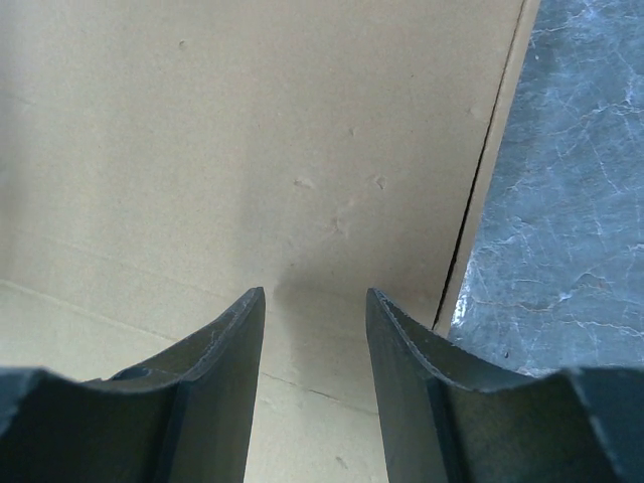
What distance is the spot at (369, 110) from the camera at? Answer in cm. 15.3 centimetres
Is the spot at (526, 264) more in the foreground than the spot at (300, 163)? No
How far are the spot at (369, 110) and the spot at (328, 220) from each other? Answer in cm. 4.6 centimetres
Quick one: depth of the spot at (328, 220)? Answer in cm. 16.0 centimetres
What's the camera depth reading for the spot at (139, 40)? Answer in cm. 16.9 centimetres
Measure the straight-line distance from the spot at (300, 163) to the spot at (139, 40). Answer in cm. 9.0 centimetres
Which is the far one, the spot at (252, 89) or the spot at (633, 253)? The spot at (633, 253)
